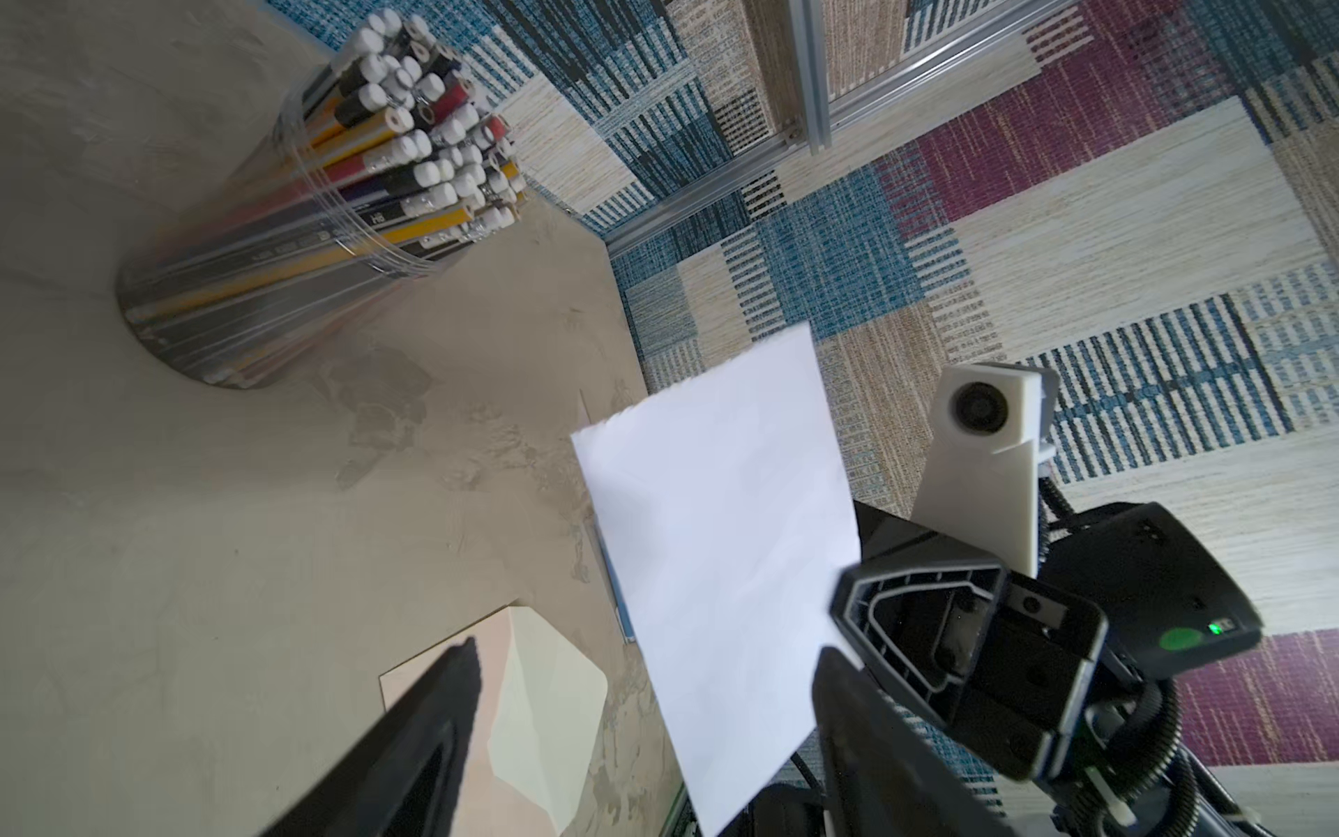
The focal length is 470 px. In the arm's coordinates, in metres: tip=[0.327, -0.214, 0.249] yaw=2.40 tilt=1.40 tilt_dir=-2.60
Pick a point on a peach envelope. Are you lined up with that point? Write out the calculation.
Peach envelope: pixel (542, 710)
Going straight down, the gripper lands at: (117, 785)
Offset right in the picture ~ 0.239 m
Offset up in the picture ~ 0.068 m
Picture right, in the arm's axes = (cos(yaw), sin(yaw)) = (cos(2.40), sin(2.40)) = (-0.737, 0.675)
Picture up, in the arm's axes = (-sin(yaw), cos(yaw)) = (-0.675, -0.737)
Move = offset right * picture right + offset up * picture up = 0.239 * (-0.737, 0.675) + 0.068 * (-0.675, -0.737) = (-0.222, 0.111) m
Goal = tip + move = (0.327, -0.214) + (-0.222, 0.111) = (0.105, -0.103) m
Length of the move = sqrt((-0.222)**2 + 0.111**2) = 0.248 m
Lined up (within 0.02 m)? 0.248 >= 0.02, so no
